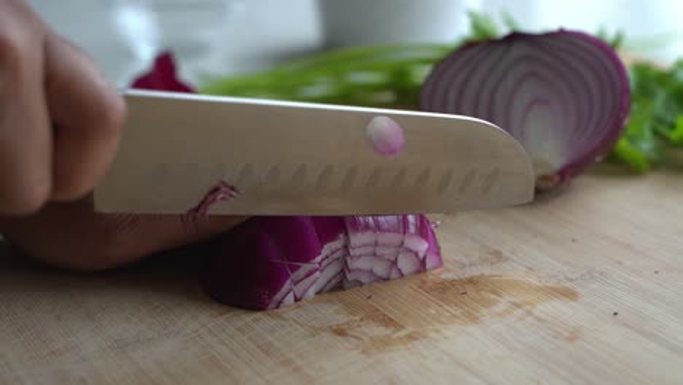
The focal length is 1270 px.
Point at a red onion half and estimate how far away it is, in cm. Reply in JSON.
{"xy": [539, 96], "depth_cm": 59.8}
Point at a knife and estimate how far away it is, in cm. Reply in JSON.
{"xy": [304, 161], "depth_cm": 46.9}
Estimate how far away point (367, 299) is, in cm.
49.1
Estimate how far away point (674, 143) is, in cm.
63.6
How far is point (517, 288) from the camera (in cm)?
49.7
